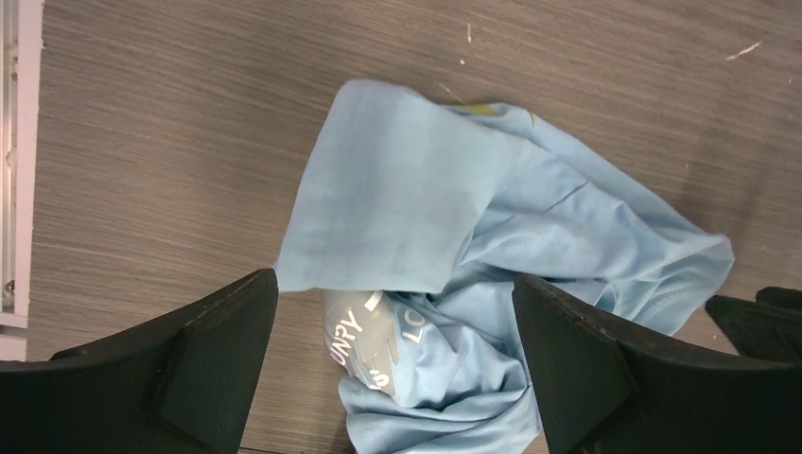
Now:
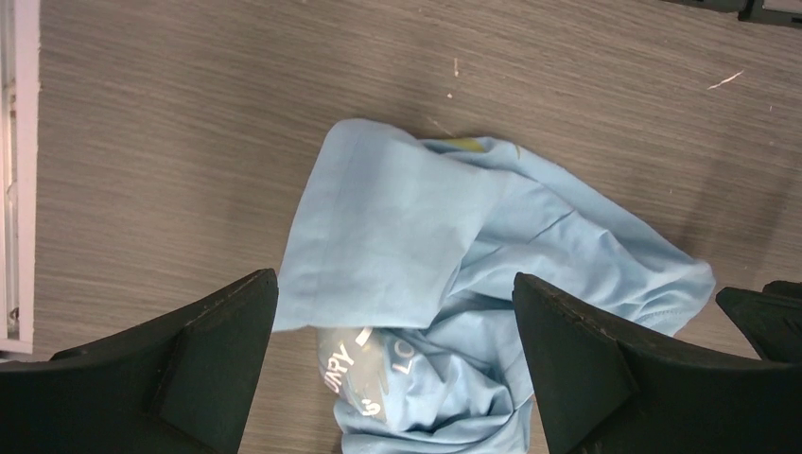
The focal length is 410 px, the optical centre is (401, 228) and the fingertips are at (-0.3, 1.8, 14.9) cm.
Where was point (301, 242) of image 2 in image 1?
[309, 199]
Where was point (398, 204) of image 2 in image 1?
[410, 162]
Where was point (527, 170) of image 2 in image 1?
[541, 139]
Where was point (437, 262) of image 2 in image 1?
[450, 224]
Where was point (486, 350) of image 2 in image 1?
[498, 324]
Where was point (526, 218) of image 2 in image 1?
[539, 190]
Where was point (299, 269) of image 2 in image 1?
[307, 227]
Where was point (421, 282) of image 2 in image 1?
[434, 243]
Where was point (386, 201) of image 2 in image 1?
[398, 159]
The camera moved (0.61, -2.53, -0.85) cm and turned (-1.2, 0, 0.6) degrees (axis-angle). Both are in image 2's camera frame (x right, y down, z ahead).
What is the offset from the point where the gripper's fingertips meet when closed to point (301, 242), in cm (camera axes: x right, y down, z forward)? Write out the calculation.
In image 1: (309, 199)
Lens distortion: small
Without the rotation = (309, 199) rotated by (1.2, 0, -0.6) degrees = (309, 191)
Disparity in y = 191 − 242 = -51 px
Pixels from centre = 191 − 228 = -37 px
Depth = (focal length × move down − pixels from centre × move ahead) / disparity = (410 × (-2.53) − (-37) × (-0.85)) / (-51) = (-1037.3 − 31.45) / (-51) = -1068.75 / (-51) = 21.0 cm
Right of the camera = (x − centre x) × depth / focal length = (301 − 401) × 21.0 / 410 = -5.1 cm
Down from the camera = (y − centre y) × depth / focal length = (242 − 228) × 21.0 / 410 = 0.7 cm
From the fingertips = (right, down, depth) − fingertips = (-5.1, 0.7, 21.0) − (-0.3, 1.8, 14.9) = (-4.8, -1.1, 6.1) cm
Between the fingers? no
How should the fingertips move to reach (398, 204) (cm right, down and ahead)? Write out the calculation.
In image 1: (410, 162)
Lens distortion: small
Without the rotation = (410, 162) rotated by (1.2, 0, -0.6) degrees = (409, 153)
Disparity in y = 153 − 204 = -51 px
Pixels from centre = 153 − 228 = -75 px
Depth = (focal length × move down − pixels from centre × move ahead) / disparity = (410 × (-2.53) − (-75) × (-0.85)) / (-51) = (-1037.3 − 63.75) / (-51) = -1101.05 / (-51) = 21.6 cm
Right of the camera = (x − centre x) × depth / focal length = (398 − 401) × 21.6 / 410 = -0.2 cm
Down from the camera = (y − centre y) × depth / focal length = (204 − 228) × 21.6 / 410 = -1.3 cm
From the fingertips = (right, down, depth) − fingertips = (-0.2, -1.3, 21.6) − (-0.3, 1.8, 14.9) = (0.1, -3.1, 6.7) cm
Between the fingers? no
